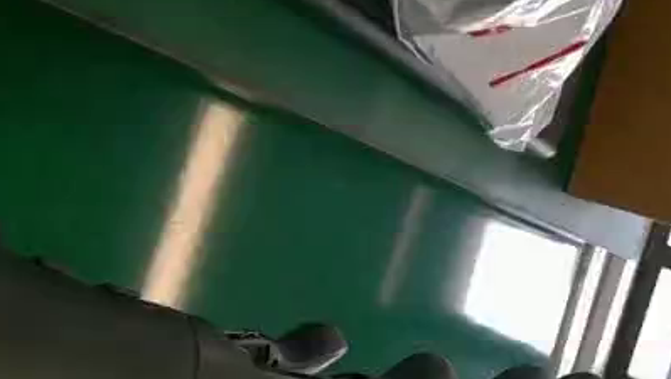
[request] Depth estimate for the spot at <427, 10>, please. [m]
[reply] 0.275 meters
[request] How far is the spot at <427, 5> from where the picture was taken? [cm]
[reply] 27.4 centimeters
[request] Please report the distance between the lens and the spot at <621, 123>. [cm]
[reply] 55.5 centimeters
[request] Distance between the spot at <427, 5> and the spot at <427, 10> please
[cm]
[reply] 0.2 centimeters
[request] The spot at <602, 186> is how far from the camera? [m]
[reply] 0.563 meters
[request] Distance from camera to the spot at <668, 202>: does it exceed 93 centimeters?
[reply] no
